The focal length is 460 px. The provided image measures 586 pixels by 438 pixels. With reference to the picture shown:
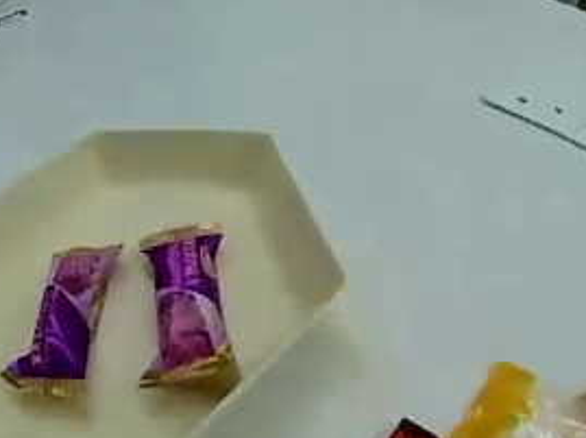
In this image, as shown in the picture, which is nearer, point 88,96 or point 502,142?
point 502,142

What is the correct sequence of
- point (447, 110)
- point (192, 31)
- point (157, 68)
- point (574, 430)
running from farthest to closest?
point (192, 31)
point (157, 68)
point (447, 110)
point (574, 430)

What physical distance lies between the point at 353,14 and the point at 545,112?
0.275 metres

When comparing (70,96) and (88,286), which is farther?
(70,96)

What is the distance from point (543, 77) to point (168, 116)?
0.349 m

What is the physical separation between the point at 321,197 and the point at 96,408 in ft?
0.518

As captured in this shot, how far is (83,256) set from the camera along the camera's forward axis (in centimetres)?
19.9

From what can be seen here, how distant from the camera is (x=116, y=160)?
264 mm

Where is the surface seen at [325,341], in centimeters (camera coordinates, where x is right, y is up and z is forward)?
(1.3, -5.0, 18.5)

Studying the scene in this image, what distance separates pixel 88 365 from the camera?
167 mm

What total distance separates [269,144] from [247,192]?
0.092 feet

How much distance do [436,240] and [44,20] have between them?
2.697 ft

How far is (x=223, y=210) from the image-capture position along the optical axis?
240 mm

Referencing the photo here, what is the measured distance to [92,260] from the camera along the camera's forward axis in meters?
0.198

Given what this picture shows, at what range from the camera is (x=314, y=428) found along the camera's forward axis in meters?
0.157

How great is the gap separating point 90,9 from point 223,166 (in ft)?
2.118

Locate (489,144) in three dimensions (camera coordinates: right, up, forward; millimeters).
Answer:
(132, 57, 296)

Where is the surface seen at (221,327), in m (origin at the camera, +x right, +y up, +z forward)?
(-0.028, -0.041, 0.172)

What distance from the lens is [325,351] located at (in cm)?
18.1

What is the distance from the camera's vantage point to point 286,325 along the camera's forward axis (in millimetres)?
181

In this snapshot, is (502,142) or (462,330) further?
(502,142)

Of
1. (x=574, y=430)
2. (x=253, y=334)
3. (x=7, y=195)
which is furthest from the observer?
(x=7, y=195)

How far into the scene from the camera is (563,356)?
172 millimetres
